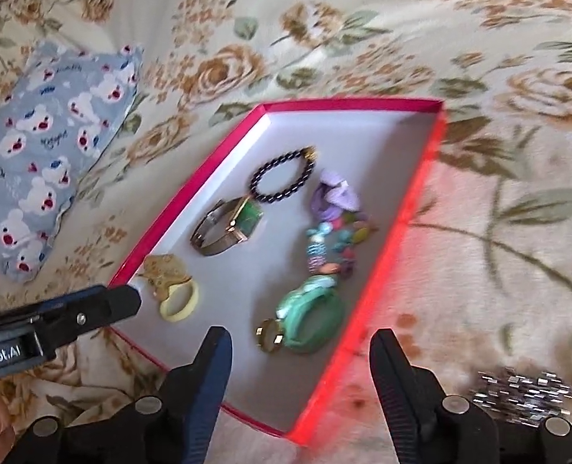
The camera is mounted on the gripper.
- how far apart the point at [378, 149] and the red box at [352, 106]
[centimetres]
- 6.2 cm
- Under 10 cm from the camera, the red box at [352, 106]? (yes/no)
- no
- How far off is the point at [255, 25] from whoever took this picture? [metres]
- 0.540 m
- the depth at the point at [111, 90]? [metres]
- 0.672 m
